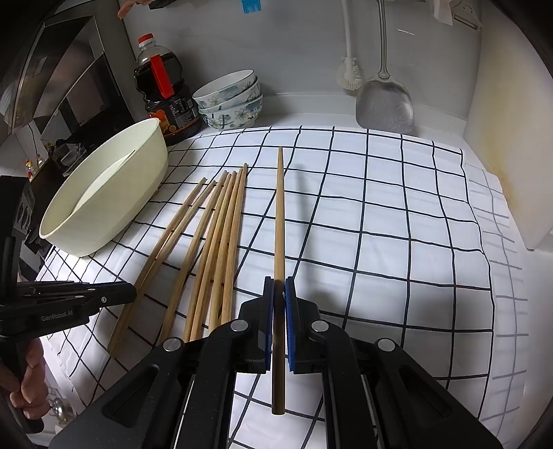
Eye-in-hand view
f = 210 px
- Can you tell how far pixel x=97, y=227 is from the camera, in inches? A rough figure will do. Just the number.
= 8
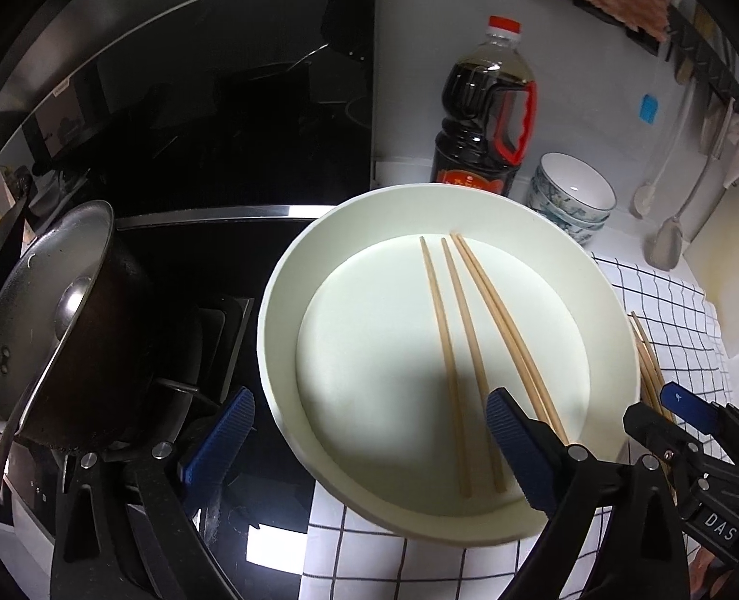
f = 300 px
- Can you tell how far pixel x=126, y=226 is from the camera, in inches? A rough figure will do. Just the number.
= 14
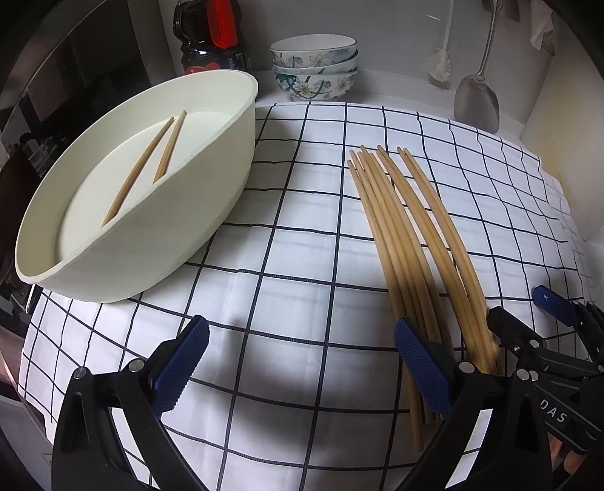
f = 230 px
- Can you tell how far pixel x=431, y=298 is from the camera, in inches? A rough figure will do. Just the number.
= 5
